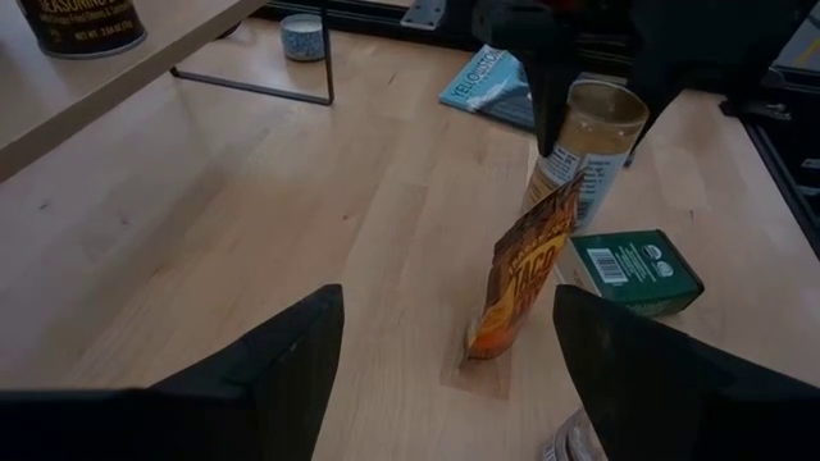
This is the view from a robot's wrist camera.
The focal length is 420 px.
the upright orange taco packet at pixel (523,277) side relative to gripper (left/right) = right
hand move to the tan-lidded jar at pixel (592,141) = right 10.8 centimetres, up 2.0 centimetres, forward 18.1 centimetres
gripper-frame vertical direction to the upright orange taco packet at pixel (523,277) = down
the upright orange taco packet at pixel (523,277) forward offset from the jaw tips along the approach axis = 9.7 centimetres
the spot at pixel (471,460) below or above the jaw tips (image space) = below
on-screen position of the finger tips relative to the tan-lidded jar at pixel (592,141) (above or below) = below
